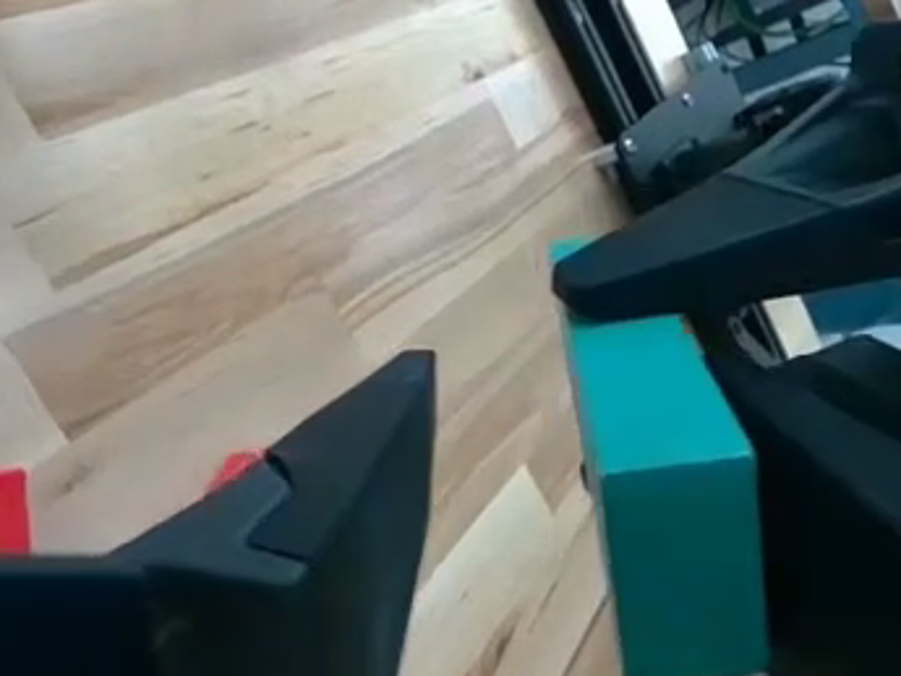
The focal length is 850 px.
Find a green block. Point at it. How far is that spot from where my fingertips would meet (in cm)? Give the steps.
Where the fingertips would meet: at (580, 396), depth ≈ 11.0 cm
Green block: at (667, 450), depth ≈ 8.2 cm
Ahead = object depth − fingertip depth = 8.2 − 11.0 = -2.8 cm
Right of the fingertips ≈ 0.6 cm
Down from the fingertips ≈ 0.0 cm
Total distance = √(ahead² + right² + down²) = √((-2.8)² + 0.6² + 0.0²) = 2.9 cm
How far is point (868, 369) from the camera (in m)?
0.133
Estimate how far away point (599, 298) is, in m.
0.121
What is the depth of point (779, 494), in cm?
8.4
